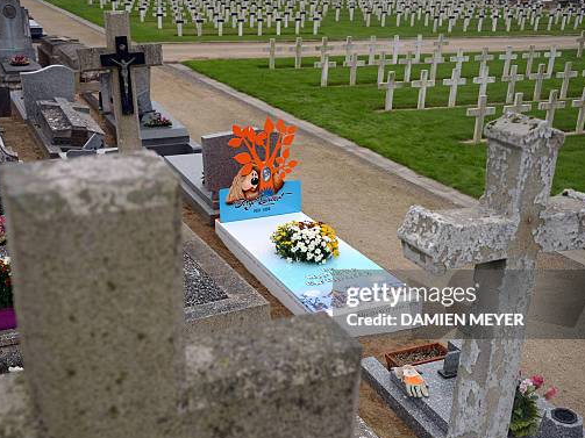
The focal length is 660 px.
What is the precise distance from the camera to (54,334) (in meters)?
1.27

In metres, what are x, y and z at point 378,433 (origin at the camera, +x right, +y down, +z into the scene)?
(0.74, 1.86, 5.67)

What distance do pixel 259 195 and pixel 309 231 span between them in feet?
5.19

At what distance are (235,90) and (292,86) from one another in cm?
177

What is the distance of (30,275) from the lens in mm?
1228

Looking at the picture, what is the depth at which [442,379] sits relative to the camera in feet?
19.8

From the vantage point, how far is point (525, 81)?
2127 centimetres

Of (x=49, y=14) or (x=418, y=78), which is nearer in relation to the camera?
(x=418, y=78)

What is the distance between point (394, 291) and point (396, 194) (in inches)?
157

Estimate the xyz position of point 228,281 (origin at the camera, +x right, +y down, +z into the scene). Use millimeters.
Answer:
(-695, 682, 7090)

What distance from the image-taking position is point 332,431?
1.70m

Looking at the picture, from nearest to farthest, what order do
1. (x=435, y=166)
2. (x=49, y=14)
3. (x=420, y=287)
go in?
(x=420, y=287)
(x=435, y=166)
(x=49, y=14)

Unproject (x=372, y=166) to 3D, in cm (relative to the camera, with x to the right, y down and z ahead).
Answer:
(153, -100, 1259)

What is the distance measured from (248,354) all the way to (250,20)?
3125cm

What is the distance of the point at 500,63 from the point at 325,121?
12091 mm

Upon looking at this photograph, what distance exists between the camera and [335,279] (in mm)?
7692

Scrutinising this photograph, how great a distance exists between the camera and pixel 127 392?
139 centimetres

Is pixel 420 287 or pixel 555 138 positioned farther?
pixel 420 287

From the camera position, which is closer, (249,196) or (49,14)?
(249,196)

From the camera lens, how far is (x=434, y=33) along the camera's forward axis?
32.5 metres

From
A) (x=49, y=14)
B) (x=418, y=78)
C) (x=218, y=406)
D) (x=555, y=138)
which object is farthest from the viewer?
(x=49, y=14)

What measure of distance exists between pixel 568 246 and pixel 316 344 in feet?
8.48

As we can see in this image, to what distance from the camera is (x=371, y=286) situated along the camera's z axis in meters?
7.53
